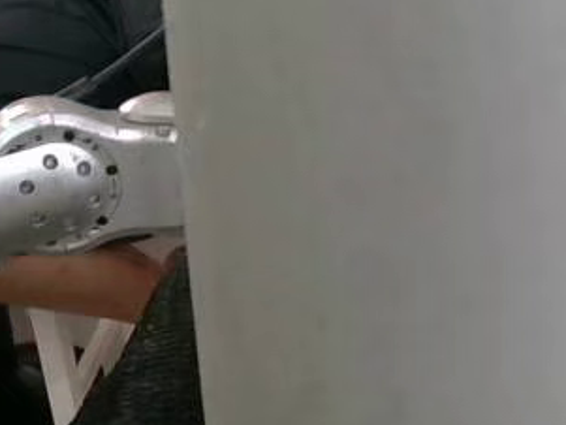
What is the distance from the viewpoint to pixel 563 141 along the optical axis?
56mm

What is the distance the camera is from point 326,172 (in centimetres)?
5.9

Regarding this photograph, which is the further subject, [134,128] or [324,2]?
[134,128]

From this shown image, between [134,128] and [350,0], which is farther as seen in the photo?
[134,128]

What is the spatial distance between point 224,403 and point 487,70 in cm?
3.3

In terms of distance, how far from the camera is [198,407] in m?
0.068

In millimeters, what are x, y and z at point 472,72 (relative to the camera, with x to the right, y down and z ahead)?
(14, -10, 55)

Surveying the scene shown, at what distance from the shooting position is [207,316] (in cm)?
6.4

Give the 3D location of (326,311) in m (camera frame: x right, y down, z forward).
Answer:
(0.004, 0.008, 0.060)

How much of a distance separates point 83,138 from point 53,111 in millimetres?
14

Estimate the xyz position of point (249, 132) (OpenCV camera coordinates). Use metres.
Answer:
(-0.003, -0.006, 0.061)

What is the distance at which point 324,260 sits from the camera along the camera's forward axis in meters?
0.060

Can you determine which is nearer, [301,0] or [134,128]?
[301,0]

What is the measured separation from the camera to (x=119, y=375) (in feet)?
0.235

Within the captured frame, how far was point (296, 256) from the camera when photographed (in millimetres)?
61

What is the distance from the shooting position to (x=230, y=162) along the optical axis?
0.063 metres

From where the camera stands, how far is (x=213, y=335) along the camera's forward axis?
63 millimetres

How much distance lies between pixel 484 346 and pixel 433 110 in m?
0.019
